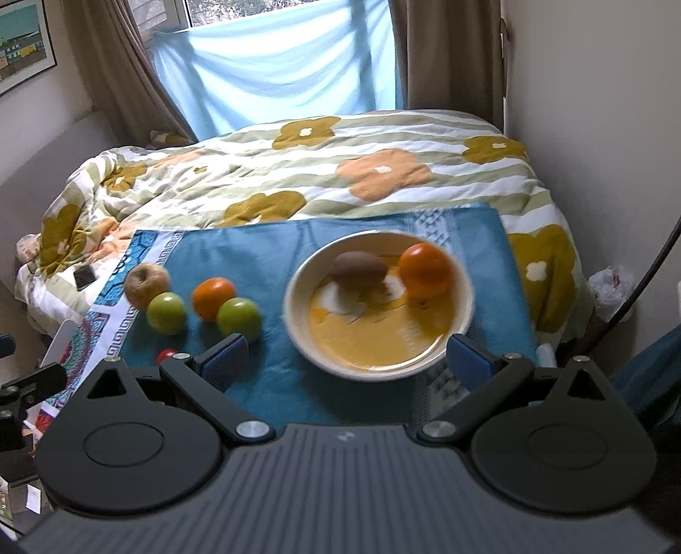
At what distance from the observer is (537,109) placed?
961mm

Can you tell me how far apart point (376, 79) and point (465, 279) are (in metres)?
1.493

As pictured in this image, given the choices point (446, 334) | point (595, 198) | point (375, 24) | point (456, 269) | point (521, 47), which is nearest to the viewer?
point (446, 334)

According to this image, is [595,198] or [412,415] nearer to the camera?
[412,415]

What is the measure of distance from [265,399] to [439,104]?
1.506 metres

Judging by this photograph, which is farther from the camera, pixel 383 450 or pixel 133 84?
pixel 133 84

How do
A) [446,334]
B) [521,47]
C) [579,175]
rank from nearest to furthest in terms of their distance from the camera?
[446,334] < [579,175] < [521,47]

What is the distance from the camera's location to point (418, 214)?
0.469 meters

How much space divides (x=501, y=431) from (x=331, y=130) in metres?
1.276

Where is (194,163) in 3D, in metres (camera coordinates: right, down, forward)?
(-0.626, -0.408, 1.178)

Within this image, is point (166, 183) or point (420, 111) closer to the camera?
point (166, 183)

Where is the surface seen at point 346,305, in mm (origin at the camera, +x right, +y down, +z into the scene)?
(3, 50, 365)

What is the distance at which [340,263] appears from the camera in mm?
371

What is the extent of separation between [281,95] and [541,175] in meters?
1.335

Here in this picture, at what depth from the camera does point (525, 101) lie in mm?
1045

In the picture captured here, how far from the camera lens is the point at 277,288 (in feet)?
1.336

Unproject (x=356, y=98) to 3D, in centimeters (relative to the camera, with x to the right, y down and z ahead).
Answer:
(6.3, -86.8, 153.8)

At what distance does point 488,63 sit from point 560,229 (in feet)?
3.319

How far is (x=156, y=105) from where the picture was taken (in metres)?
1.438

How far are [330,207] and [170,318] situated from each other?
1.910 ft

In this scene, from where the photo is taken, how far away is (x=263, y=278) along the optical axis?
424 millimetres

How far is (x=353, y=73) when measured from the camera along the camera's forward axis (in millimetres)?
1445

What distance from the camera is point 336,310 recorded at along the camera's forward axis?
36.2cm
